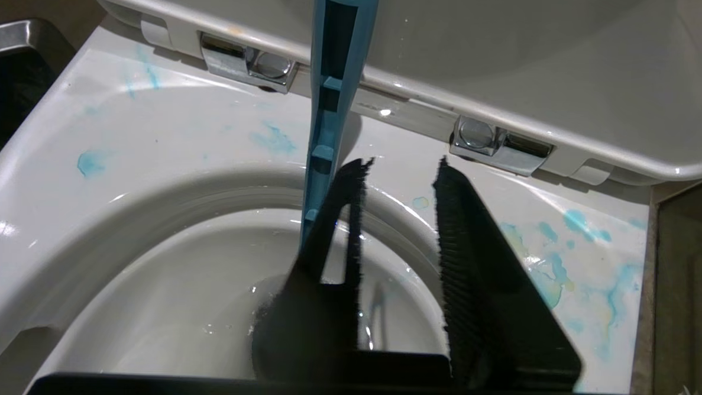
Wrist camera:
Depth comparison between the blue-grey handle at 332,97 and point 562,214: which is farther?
point 562,214

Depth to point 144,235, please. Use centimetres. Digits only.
26.0

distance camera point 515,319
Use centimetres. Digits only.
7.0

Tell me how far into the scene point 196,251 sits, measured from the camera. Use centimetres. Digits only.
29.7

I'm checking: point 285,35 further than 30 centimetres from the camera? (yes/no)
no

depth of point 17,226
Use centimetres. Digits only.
21.3

